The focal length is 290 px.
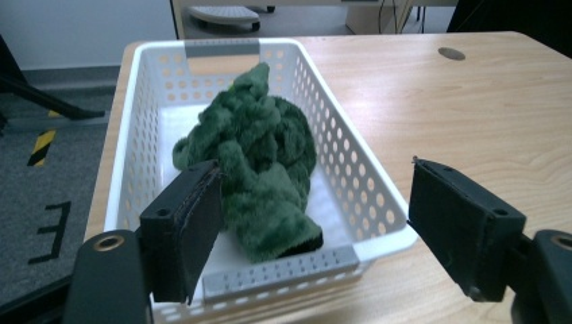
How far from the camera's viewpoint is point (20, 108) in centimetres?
118.5

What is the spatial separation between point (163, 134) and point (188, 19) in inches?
72.50

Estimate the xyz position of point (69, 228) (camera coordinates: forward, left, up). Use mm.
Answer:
(861, 641, -201)

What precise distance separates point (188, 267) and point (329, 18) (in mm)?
2290

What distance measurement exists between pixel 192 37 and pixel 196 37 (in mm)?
23

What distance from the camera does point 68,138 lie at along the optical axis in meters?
1.108

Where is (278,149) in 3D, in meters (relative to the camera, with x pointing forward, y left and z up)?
(0.254, 0.005, 0.011)

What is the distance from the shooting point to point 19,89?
103.2cm

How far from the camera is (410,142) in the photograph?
339 millimetres

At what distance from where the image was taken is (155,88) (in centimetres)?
31.7

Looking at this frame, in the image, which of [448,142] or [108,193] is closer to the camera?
[108,193]

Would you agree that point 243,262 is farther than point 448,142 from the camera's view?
No

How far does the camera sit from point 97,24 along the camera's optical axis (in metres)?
1.213

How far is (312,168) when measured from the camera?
0.281 m

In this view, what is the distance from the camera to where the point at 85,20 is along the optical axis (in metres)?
1.192

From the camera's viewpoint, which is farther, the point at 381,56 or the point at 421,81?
the point at 381,56

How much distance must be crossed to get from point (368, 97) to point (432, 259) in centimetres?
23.1
